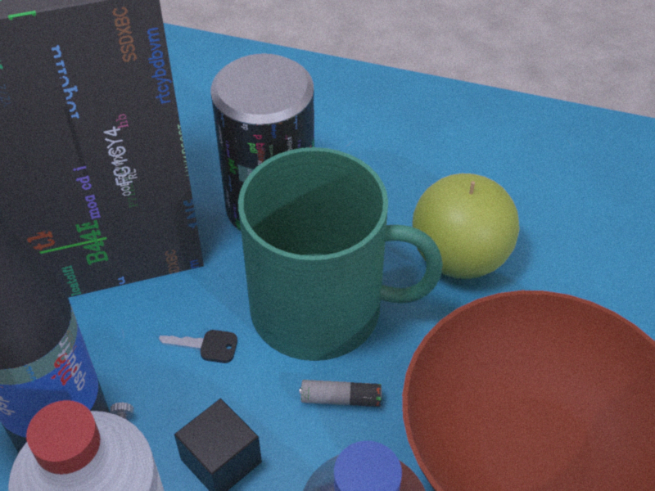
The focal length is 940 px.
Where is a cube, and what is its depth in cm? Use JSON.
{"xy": [219, 447], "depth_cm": 53.7}
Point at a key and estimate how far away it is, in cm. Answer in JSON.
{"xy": [208, 344], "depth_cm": 61.7}
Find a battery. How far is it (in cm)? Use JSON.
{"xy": [341, 393], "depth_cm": 58.3}
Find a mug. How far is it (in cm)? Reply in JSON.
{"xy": [314, 222], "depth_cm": 63.8}
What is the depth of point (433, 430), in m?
0.56
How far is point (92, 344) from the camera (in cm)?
62.1
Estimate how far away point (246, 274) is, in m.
0.59
